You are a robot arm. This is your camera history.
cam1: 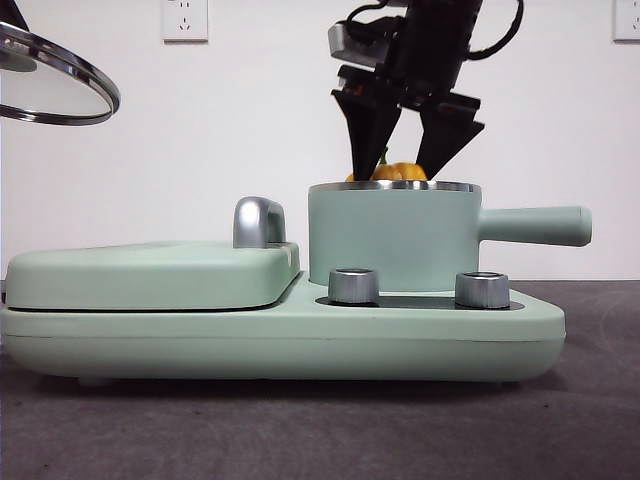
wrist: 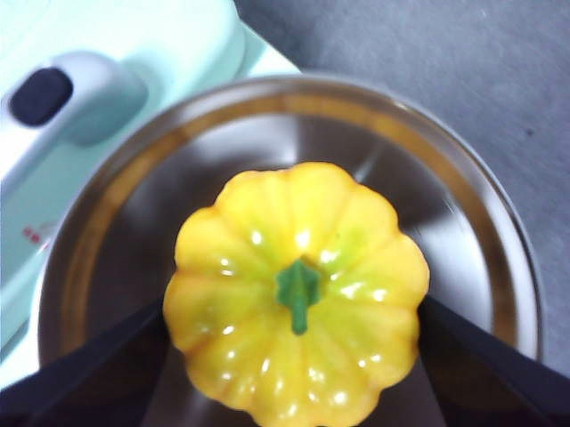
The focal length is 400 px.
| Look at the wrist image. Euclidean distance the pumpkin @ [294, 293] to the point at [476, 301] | 6.8 centimetres. |
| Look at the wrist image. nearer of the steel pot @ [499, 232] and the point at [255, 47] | The steel pot @ [499, 232]. |
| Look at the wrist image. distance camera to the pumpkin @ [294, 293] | 10.3 centimetres. |
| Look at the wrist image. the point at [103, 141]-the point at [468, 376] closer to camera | The point at [468, 376]. |
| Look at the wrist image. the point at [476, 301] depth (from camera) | 13.4 centimetres. |
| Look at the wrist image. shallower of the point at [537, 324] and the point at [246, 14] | The point at [537, 324]. |
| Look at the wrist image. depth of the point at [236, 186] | 12.0 centimetres. |
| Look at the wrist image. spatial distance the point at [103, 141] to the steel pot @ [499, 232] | 15.7 centimetres. |
